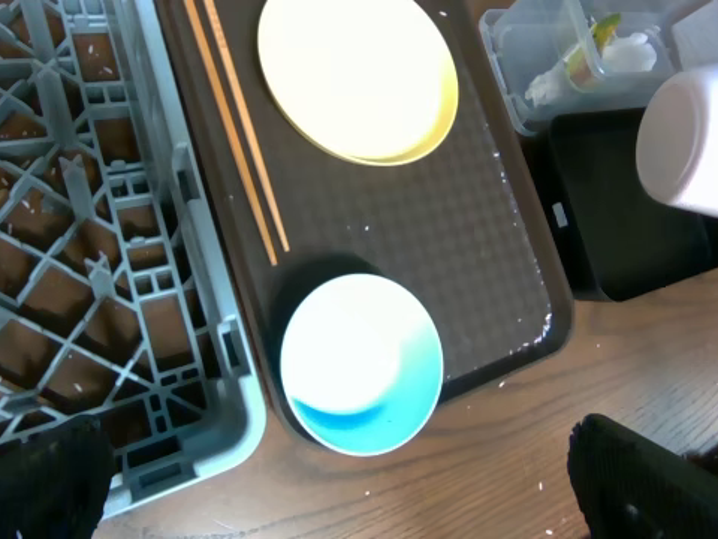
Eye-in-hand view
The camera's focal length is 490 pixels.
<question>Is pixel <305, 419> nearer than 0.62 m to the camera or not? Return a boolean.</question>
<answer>True</answer>
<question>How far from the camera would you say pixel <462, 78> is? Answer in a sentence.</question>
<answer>Pixel <462, 78> is at a depth of 0.479 m.</answer>
